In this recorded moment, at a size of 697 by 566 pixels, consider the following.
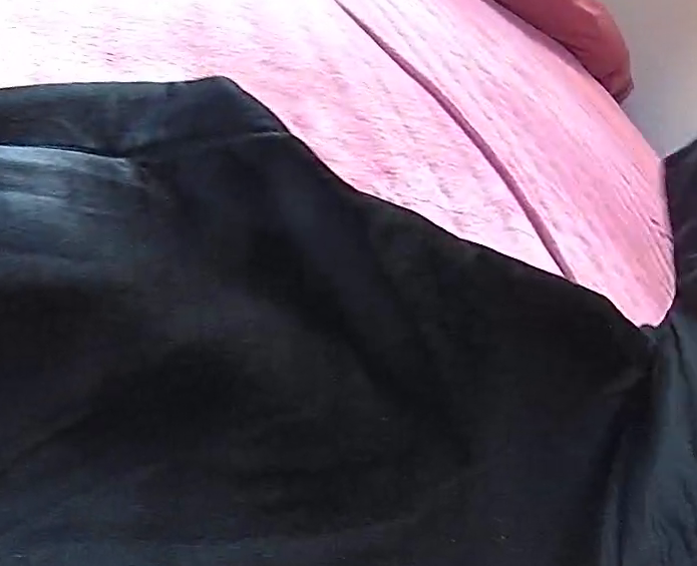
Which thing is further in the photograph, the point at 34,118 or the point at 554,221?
the point at 554,221

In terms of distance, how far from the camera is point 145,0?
0.33 meters

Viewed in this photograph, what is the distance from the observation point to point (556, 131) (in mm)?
692

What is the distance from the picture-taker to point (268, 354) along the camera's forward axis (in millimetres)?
201

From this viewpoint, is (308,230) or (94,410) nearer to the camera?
(94,410)

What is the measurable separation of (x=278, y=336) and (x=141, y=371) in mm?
52

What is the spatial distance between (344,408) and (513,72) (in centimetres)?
67.0

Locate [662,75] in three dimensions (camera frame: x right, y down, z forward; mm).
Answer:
(1069, -755, 1836)

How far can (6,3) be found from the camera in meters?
0.26

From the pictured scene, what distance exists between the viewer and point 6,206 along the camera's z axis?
0.17m

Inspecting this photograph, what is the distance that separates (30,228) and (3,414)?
6.3cm

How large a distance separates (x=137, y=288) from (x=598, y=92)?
4.310 feet

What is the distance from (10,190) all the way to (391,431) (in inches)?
6.07

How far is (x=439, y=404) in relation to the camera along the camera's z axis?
23.7cm

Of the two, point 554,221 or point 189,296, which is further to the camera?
point 554,221

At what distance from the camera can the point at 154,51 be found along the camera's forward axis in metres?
0.29

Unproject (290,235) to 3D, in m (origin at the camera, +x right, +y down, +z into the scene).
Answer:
(-0.021, -0.018, 0.233)

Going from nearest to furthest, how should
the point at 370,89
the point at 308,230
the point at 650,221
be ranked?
the point at 308,230, the point at 370,89, the point at 650,221

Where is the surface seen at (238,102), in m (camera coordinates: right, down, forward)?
(-0.044, -0.078, 0.254)

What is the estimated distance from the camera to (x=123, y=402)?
0.529 feet

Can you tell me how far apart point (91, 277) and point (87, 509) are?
0.236 feet

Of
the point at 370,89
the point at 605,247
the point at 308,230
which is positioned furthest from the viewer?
the point at 605,247

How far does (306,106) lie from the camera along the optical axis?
0.34 meters
